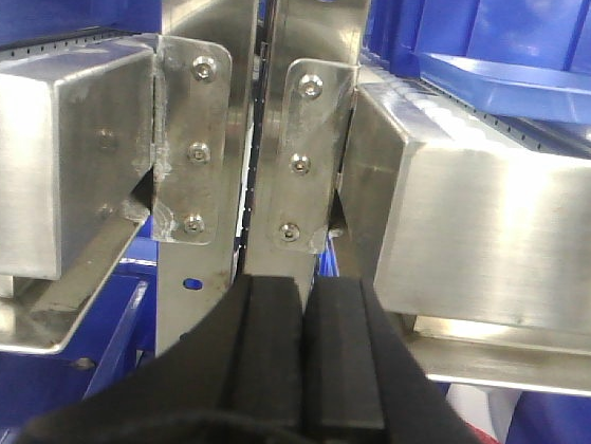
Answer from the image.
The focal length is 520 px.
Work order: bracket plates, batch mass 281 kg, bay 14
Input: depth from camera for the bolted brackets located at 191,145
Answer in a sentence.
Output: It's about 294 millimeters away.
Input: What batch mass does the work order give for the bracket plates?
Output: 281 kg
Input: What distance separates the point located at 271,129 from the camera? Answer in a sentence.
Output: It's roughly 299 millimeters from the lens.
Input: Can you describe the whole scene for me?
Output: Two shiny metal uprights stand side by side, each with a plate held on by three bolts, and large metal box shapes sit to the left and right. Dark gripper fingers reach up from the bottom edge. Blue surfaces fill much of the background, and there is a light-blue plastic tray at the upper right.
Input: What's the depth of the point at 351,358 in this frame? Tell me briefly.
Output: About 82 millimeters.
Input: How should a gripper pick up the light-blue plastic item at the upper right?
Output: Gently by its rim, keeping it level.
